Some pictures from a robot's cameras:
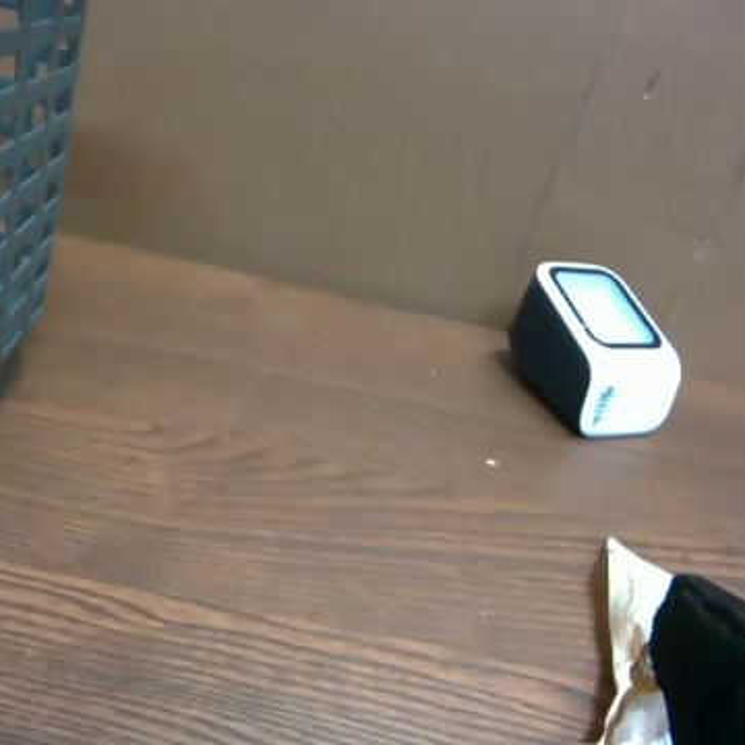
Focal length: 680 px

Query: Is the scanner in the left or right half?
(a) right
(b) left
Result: (a)
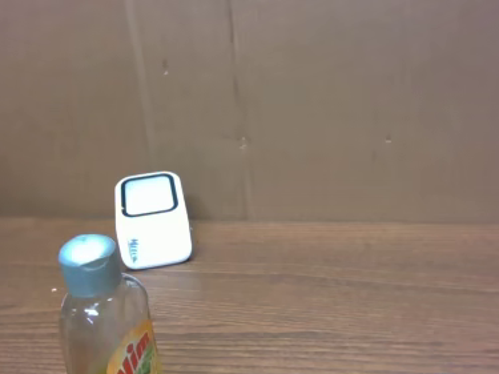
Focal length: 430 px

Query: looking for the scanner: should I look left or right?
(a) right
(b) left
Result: (b)
